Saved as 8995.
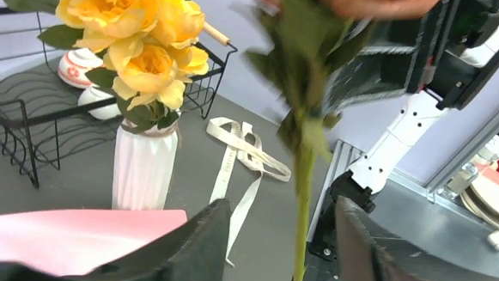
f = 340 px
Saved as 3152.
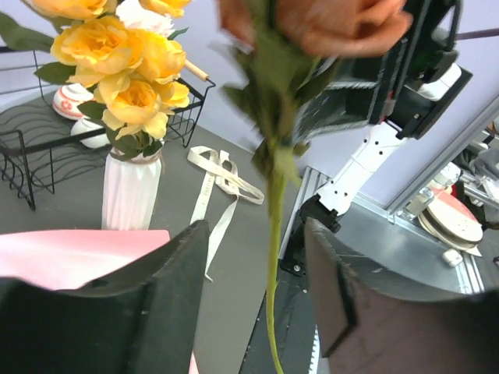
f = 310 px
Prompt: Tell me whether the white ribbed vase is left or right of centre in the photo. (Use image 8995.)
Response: left

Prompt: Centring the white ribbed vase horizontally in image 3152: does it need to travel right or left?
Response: right

